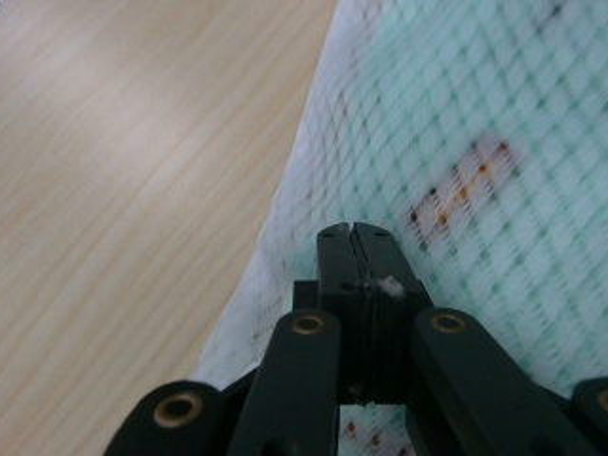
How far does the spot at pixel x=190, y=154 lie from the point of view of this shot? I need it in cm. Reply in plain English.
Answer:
The estimated depth of the spot at pixel x=190, y=154 from the camera is 17.3cm.
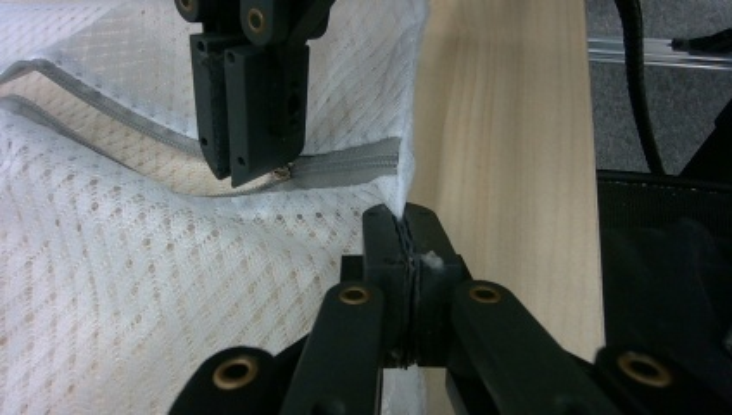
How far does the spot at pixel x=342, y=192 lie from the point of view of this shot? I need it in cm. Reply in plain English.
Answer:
The estimated depth of the spot at pixel x=342, y=192 from the camera is 11.5cm.
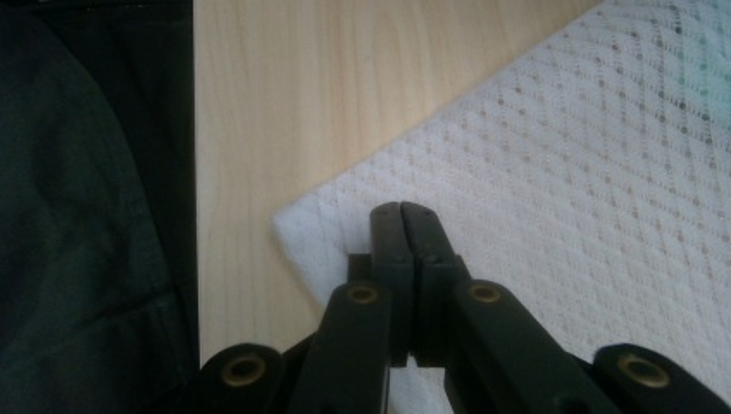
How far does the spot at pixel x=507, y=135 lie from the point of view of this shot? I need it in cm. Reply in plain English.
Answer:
The estimated depth of the spot at pixel x=507, y=135 from the camera is 12.8cm.
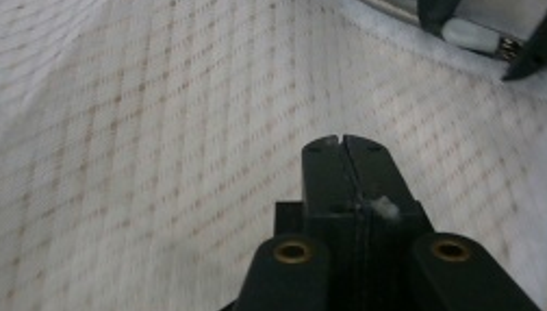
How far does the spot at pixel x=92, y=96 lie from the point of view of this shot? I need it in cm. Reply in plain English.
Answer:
The estimated depth of the spot at pixel x=92, y=96 from the camera is 14.7cm.
